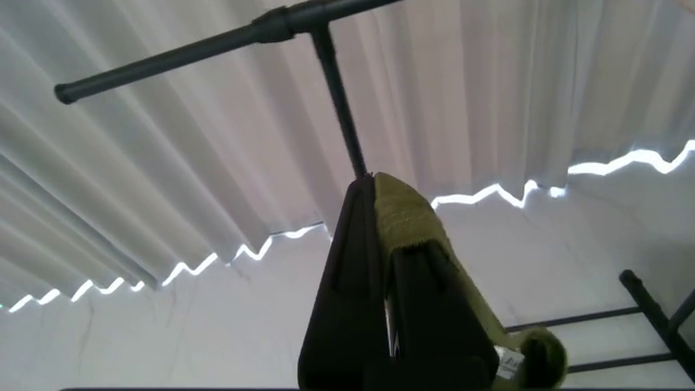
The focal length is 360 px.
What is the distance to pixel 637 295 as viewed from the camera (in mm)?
1081

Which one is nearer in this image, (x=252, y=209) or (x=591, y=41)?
(x=591, y=41)

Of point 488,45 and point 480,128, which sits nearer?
point 488,45

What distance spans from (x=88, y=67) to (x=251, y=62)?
1.570 ft

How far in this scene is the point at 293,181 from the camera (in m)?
1.429

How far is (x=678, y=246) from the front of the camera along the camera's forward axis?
1.168m

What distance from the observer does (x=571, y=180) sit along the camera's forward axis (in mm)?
1455

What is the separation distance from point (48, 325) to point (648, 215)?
2608mm

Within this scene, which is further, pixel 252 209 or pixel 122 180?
pixel 252 209

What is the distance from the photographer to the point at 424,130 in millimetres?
1304

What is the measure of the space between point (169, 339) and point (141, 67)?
1.342 meters

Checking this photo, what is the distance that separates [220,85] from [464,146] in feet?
2.925

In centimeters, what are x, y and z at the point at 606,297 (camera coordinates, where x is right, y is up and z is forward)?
(84.5, -31.8, 112.1)

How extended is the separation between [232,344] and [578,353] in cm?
118.1

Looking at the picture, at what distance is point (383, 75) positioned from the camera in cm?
112.6

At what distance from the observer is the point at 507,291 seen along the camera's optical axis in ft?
4.013

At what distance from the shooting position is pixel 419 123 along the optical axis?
127.0 cm

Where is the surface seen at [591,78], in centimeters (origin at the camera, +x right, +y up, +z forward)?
(80.5, 39.2, 113.2)

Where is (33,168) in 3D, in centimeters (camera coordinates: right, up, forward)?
(-109.1, 10.5, 121.3)

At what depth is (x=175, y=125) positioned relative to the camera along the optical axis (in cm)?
120.3

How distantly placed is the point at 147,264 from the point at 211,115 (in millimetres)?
829
